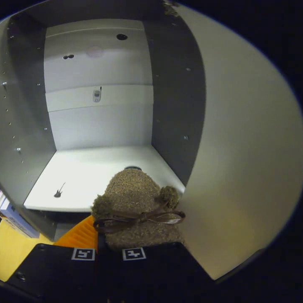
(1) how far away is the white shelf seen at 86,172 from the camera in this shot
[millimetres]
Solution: 305
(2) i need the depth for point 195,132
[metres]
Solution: 0.246
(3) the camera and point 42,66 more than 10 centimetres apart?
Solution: yes
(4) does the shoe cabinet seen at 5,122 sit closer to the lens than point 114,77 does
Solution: yes
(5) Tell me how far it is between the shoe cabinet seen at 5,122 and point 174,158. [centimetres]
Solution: 37.6
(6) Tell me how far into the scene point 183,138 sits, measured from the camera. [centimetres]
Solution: 28.7
